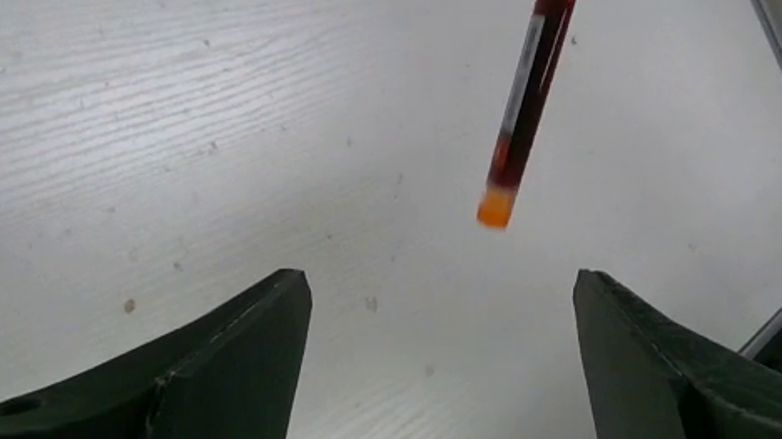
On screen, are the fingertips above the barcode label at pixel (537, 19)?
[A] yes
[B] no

[B]

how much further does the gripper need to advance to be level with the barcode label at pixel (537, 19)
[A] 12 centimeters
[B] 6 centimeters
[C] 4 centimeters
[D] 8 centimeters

[B]

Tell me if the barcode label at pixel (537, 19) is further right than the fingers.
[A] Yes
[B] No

[A]

